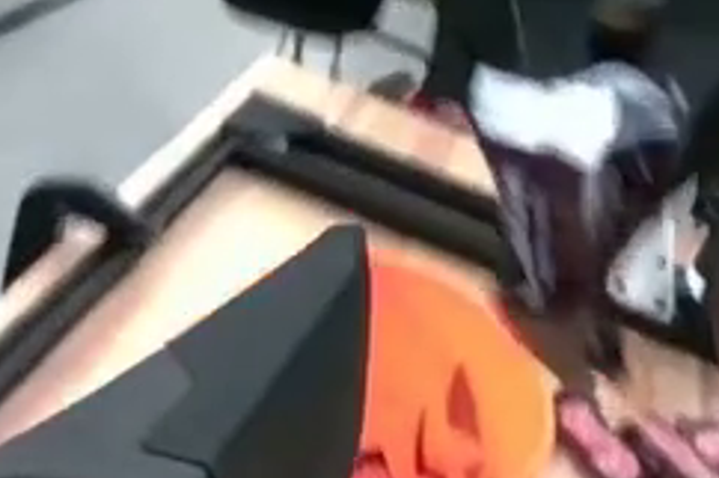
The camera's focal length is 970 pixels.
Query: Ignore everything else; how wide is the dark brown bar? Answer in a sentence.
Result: The breadth of the dark brown bar is about 2.9 centimetres.
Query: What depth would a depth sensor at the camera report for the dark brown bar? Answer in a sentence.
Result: The depth at the dark brown bar is 14.4 centimetres.
